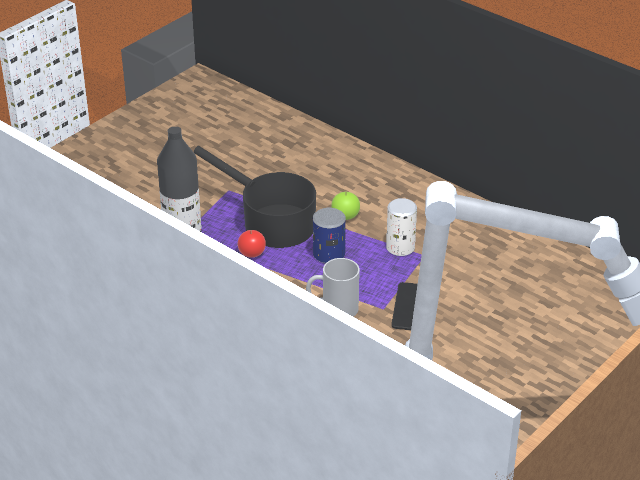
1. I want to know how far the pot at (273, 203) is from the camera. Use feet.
11.2 feet.
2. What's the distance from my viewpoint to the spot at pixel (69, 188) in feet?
I'd say 8.4 feet.
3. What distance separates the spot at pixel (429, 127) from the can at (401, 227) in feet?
It comes to 1.1 feet.
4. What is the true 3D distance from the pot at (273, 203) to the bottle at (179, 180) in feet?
Around 1.1 feet.
